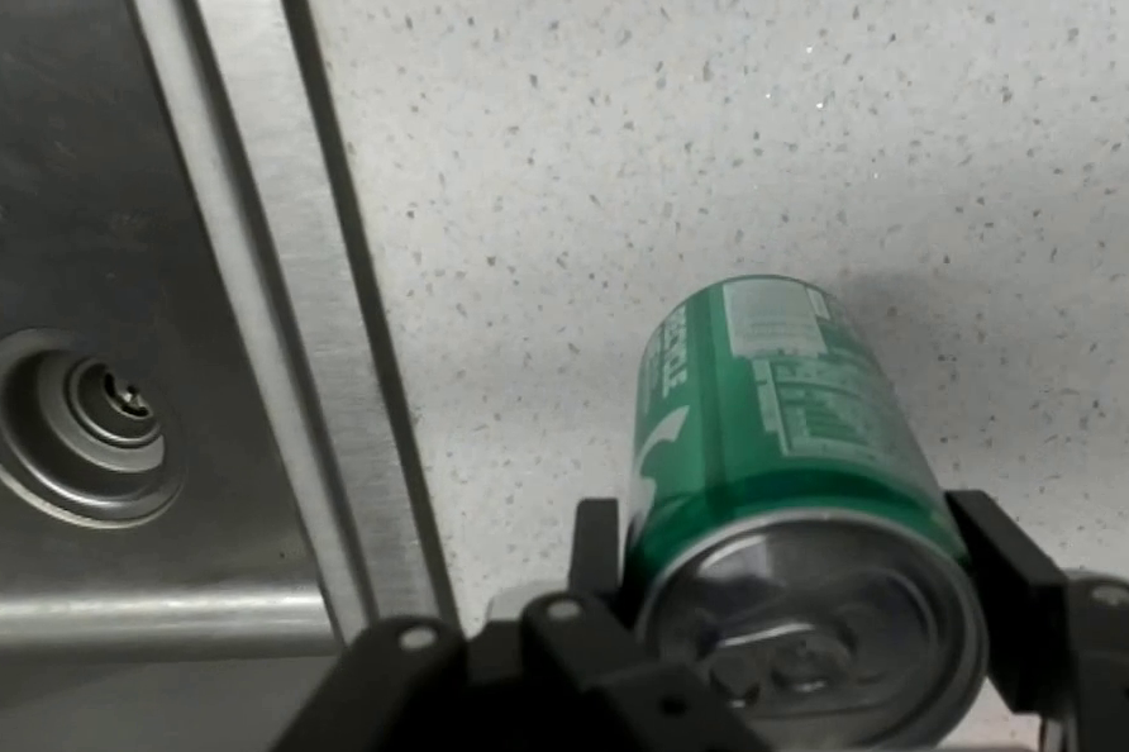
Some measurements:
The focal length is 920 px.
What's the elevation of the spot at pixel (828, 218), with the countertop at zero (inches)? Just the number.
0.0

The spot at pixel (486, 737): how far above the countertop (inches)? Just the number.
7.3

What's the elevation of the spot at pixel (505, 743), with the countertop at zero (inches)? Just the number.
7.3

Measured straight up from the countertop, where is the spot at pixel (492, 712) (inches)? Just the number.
7.3

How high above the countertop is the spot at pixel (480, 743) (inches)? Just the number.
7.3

